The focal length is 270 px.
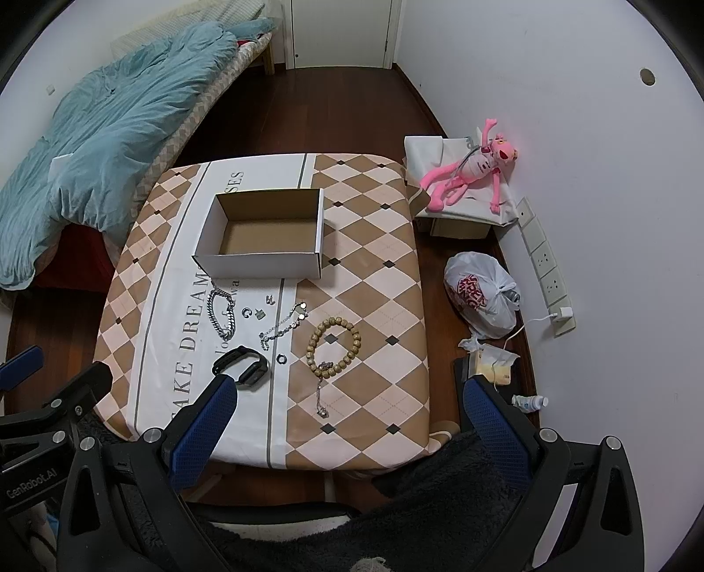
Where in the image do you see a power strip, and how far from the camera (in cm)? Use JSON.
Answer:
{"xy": [550, 273], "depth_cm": 63.0}

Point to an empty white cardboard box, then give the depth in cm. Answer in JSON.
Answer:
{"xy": [264, 233], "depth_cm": 42.7}

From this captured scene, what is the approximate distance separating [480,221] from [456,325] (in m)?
0.36

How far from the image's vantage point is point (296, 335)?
365 millimetres

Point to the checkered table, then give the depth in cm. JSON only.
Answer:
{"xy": [374, 352], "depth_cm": 36.0}

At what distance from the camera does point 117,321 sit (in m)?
0.35

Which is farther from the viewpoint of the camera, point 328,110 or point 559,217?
point 328,110

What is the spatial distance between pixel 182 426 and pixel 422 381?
1.064 ft

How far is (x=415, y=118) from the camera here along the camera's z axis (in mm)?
1381

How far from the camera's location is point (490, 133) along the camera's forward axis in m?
0.78

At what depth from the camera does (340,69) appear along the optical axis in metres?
1.71

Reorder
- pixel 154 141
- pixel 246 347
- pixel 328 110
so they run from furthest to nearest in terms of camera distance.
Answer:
pixel 328 110
pixel 154 141
pixel 246 347

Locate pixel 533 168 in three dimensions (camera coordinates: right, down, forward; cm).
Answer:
(56.5, -40.3, 62.2)

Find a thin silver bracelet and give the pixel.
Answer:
(284, 324)

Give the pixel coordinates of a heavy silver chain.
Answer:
[221,313]

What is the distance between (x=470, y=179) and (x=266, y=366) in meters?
0.88

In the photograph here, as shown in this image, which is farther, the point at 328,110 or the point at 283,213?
the point at 328,110

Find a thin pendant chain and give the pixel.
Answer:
(323, 413)

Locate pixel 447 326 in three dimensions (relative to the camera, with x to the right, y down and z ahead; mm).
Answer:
(317, 86, 843)

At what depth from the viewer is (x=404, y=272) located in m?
0.41

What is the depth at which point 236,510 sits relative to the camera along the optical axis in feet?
0.96

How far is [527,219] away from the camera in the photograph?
70.4cm

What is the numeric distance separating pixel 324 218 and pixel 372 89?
1768mm
